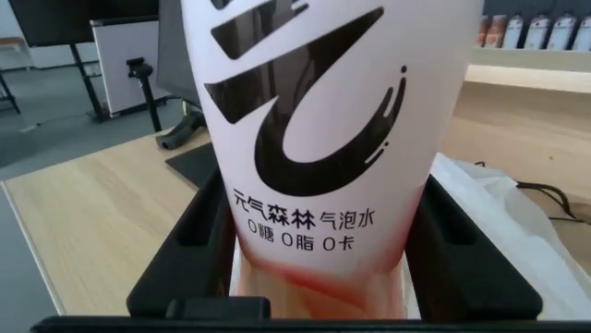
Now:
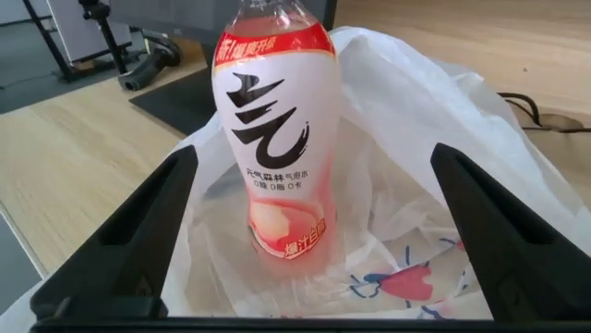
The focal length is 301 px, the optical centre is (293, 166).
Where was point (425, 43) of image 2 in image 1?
[450, 126]
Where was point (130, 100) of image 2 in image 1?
[166, 161]
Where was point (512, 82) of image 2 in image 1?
[537, 170]
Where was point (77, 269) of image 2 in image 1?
on the gripper
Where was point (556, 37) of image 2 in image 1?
[580, 132]
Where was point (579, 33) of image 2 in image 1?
out of view
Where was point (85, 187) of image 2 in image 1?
[121, 252]
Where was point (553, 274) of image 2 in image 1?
on the gripper
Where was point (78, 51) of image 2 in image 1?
[119, 105]
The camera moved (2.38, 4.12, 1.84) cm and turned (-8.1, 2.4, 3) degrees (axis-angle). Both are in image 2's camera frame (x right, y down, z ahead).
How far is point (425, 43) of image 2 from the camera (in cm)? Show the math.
In image 1: (450, 126)
Lens distortion: small
Without the rotation = (450, 126) rotated by (8.1, -2.4, -3) degrees = (435, 75)
Parallax in y = 75 - 43 = 32 px
Pixels from centre = 75 - 166 = -91 px
Depth = (focal length × move down - pixels from centre × move ahead) / parallax = (301 × 4.12 - (-91) × 1.84) / 32 = (1240.12 - (-167.44)) / 32 = 1407.56 / 32 = 44.0 cm
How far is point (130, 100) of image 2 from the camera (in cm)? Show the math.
In image 1: (166, 161)
Lens distortion: small
Without the rotation = (166, 161) rotated by (8.1, -2.4, -3) degrees = (148, 125)
Parallax in y = 125 - 100 = 25 px
Pixels from centre = 125 - 166 = -41 px
Depth = (focal length × move down - pixels from centre × move ahead) / parallax = (301 × 4.12 - (-41) × 1.84) / 25 = (1240.12 - (-75.44)) / 25 = 1315.56 / 25 = 52.6 cm
